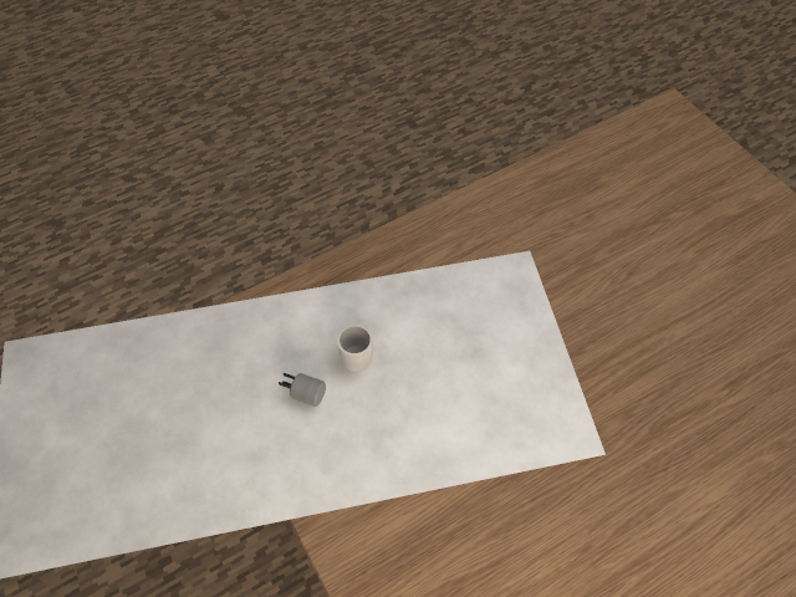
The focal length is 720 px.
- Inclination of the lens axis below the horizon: 58 degrees
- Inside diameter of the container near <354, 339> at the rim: 0.036 metres
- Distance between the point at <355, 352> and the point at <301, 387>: 0.086 metres
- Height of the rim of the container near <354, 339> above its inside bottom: 0.043 metres
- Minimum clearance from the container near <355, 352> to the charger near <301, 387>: 0.034 metres
